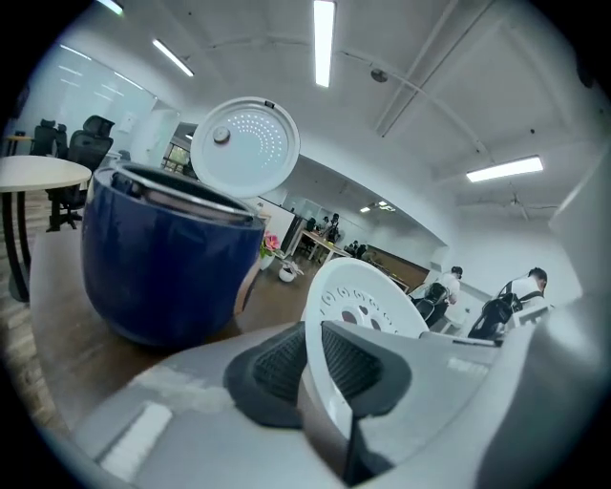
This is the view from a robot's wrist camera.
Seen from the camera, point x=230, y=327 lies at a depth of 0.25 m.
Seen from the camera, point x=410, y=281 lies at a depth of 3.58 m.
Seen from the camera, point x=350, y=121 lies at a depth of 2.36 m.
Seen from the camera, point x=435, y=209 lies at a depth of 2.59 m.
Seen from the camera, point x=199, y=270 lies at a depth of 0.12 m.
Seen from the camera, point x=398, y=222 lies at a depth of 4.92 m.
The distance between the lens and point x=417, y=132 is 1.85 m.
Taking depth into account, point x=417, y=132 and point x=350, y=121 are 1.34 m apart.
